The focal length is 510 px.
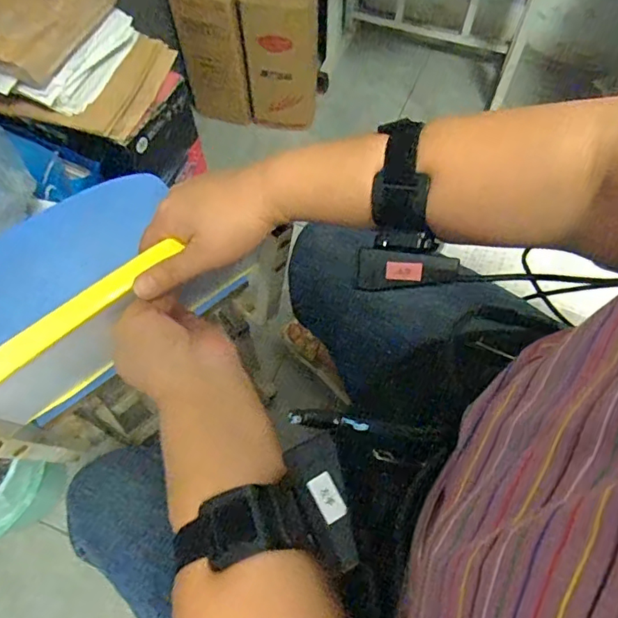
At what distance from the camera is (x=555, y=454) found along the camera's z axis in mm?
203

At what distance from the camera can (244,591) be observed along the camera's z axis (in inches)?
9.64

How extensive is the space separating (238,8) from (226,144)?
389 mm

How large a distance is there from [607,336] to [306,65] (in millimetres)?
1310

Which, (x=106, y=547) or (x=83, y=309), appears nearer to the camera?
(x=83, y=309)

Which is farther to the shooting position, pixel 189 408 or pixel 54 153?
pixel 54 153

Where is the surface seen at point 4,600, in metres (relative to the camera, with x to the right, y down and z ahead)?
(-0.528, 0.507, 0.893)

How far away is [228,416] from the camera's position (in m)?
0.314

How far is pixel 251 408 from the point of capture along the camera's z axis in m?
0.324

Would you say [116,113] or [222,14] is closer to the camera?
[116,113]

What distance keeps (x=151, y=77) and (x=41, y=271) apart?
0.477m

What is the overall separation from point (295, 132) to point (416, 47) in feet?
1.534

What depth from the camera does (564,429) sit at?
209 millimetres

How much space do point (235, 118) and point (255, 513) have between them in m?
1.370

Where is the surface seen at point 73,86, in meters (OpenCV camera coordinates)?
(-0.406, -0.384, 0.920)

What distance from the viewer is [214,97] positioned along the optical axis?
1.430 m

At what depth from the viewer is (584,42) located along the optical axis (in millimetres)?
1611

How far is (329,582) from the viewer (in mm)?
255

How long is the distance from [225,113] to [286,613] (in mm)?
1418

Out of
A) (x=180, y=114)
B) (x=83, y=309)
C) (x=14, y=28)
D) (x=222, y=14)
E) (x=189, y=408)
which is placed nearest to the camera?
(x=189, y=408)

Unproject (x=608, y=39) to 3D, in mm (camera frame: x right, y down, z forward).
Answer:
(917, -823, 1579)

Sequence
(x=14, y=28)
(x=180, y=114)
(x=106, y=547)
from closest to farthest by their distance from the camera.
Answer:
1. (x=106, y=547)
2. (x=14, y=28)
3. (x=180, y=114)

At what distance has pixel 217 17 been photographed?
4.098 ft
